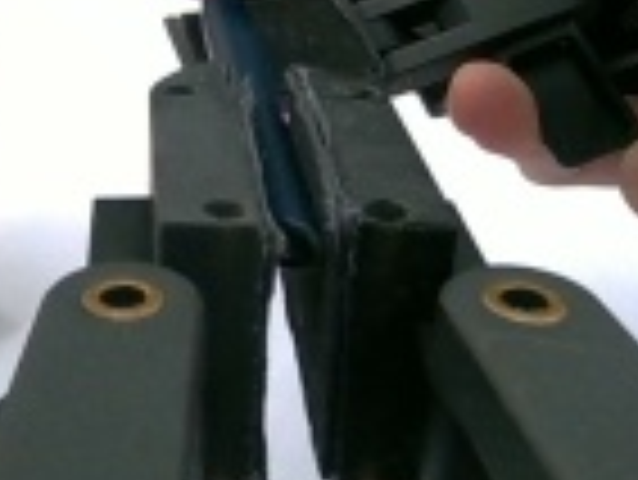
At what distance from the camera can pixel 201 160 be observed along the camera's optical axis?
0.09 metres

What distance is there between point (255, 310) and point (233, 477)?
0.60 inches

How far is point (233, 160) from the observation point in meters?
0.09

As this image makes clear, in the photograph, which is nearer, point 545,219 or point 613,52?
point 613,52

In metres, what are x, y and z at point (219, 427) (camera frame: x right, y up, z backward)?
(-0.009, -0.016, -0.085)

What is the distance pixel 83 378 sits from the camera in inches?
2.56

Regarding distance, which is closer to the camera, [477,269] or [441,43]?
[477,269]

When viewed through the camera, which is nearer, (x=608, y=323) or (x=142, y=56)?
(x=608, y=323)

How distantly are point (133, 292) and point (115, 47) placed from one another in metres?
0.42

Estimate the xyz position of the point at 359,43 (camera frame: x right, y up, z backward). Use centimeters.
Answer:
(0.7, 3.7, -18.7)

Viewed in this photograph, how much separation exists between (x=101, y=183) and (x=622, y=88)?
20.0cm

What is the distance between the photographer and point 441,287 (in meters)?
0.09

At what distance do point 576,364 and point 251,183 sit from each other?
3.1cm

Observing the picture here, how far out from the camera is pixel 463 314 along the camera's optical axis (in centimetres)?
7.7

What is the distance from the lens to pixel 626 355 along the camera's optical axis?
0.07 m

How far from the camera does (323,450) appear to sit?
0.09m

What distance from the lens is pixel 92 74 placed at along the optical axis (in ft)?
1.44
